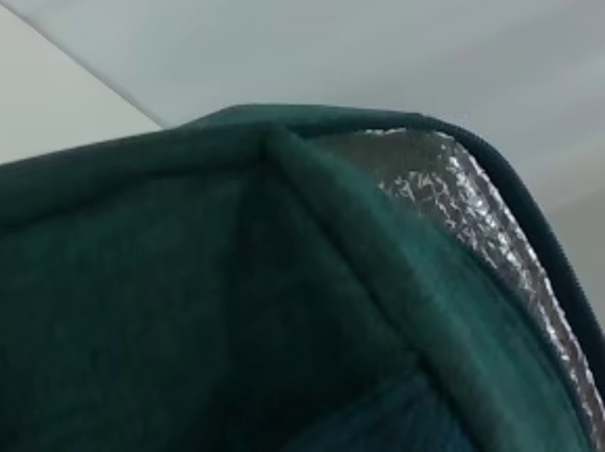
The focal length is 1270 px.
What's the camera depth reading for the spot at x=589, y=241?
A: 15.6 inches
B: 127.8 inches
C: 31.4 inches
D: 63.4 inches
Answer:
D
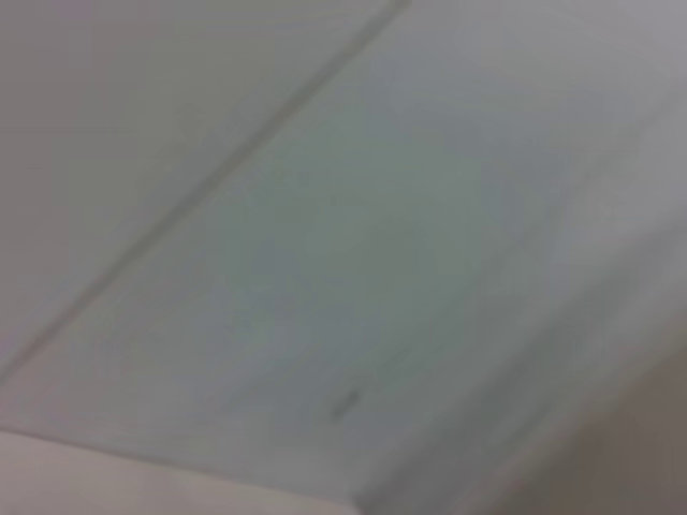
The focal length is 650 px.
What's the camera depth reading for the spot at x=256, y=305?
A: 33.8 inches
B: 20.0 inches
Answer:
B
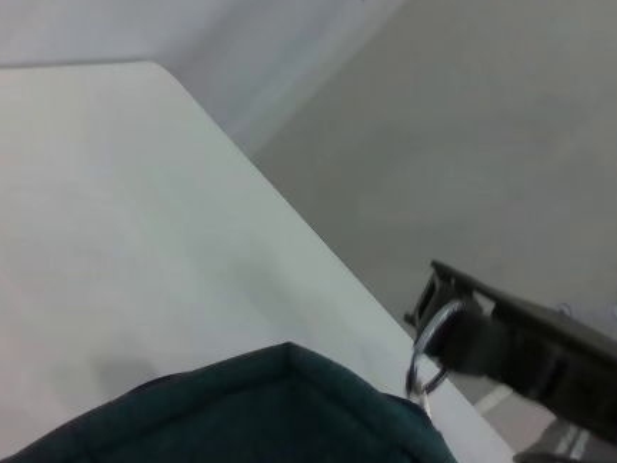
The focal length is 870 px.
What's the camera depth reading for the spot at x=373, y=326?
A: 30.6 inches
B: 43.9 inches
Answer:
A
